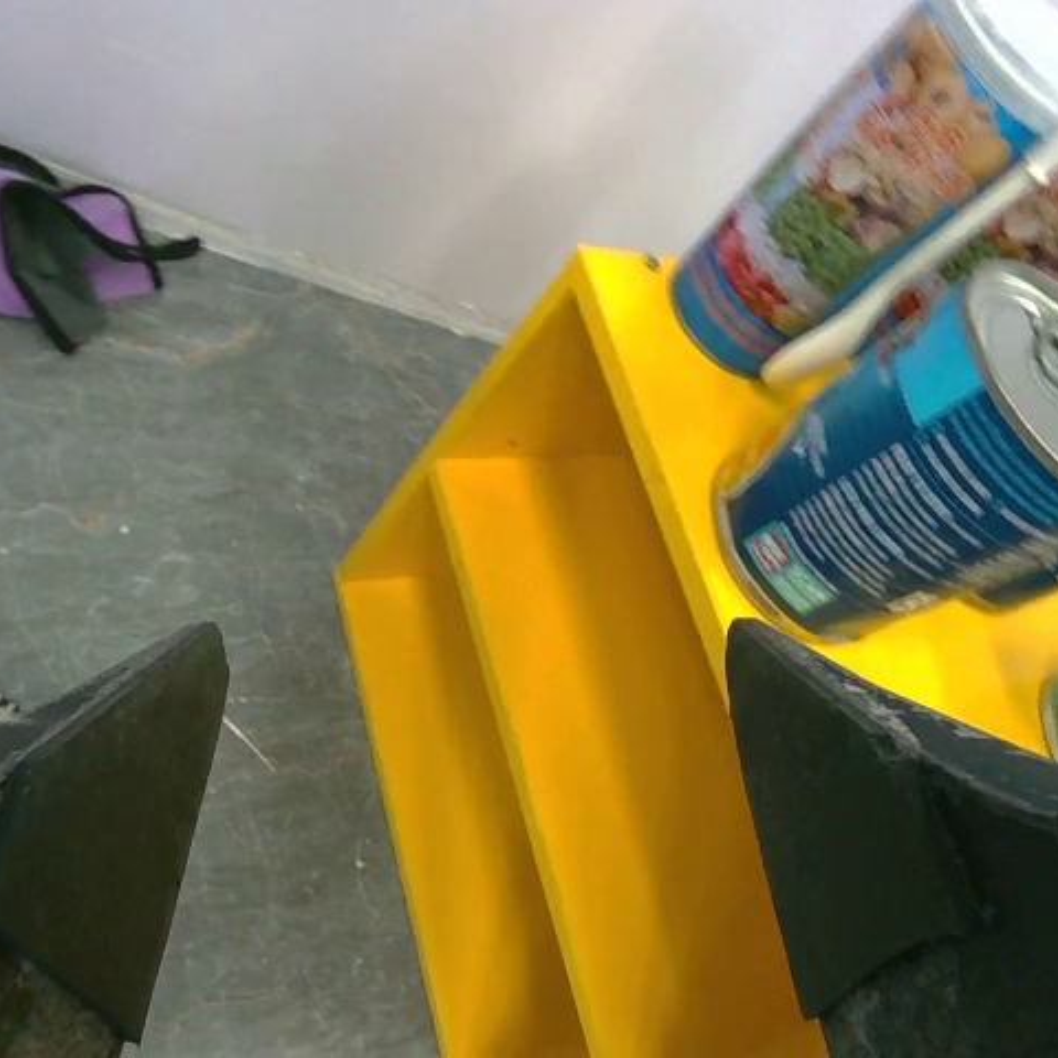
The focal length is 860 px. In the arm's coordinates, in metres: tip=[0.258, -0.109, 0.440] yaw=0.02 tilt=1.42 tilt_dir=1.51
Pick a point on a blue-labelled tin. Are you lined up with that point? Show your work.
Blue-labelled tin: at (979, 446)
Going straight down, the gripper lands at: (152, 903)
Error right in the image ≈ 0.142 m
Error up in the image ≈ 0.073 m
Image right, in the arm's axes = (cos(yaw), sin(yaw)) = (cos(0.02), sin(0.02)) = (1.000, 0.020)
Image up, in the arm's axes = (-sin(yaw), cos(yaw)) = (-0.020, 1.000)
Move = error right × image right + error up × image up = 0.142 × (1.000, 0.020) + 0.073 × (-0.020, 1.000) = (0.141, 0.076) m
Target = tip + move = (0.258, -0.109) + (0.141, 0.076) = (0.399, -0.033) m
Length of the move = √(0.141² + 0.076²) = 0.160 m
Lined up (within 0.02 m)? 0.160 ≥ 0.02, so no
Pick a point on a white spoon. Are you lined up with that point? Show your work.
White spoon: at (827, 342)
Going straight down, the gripper lands at: (152, 903)
Error right in the image ≈ 0.167 m
Error up in the image ≈ 0.164 m
Image right, in the arm's axes = (cos(yaw), sin(yaw)) = (cos(0.02), sin(0.02)) = (1.000, 0.020)
Image up, in the arm's axes = (-sin(yaw), cos(yaw)) = (-0.020, 1.000)
Move = error right × image right + error up × image up = 0.167 × (1.000, 0.020) + 0.164 × (-0.020, 1.000) = (0.164, 0.167) m
Target = tip + move = (0.258, -0.109) + (0.164, 0.167) = (0.422, 0.058) m
Length of the move = √(0.164² + 0.167²) = 0.234 m
Lined up (within 0.02 m)? 0.234 ≥ 0.02, so no
